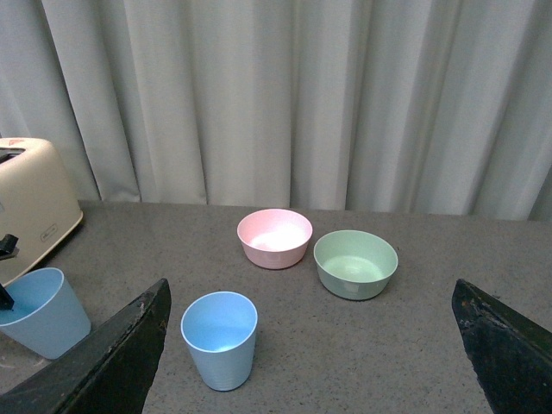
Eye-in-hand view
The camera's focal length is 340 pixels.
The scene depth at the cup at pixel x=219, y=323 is 391 millimeters.
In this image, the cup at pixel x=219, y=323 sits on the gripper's left.
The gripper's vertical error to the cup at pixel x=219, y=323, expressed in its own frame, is 237 millimeters down.
